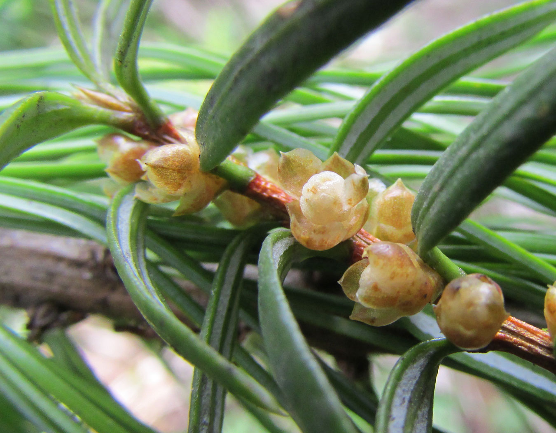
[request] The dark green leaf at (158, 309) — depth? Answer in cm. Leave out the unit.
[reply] 2.9
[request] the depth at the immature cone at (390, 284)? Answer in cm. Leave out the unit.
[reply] 3.3
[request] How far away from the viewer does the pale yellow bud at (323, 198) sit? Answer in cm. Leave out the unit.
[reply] 3.5
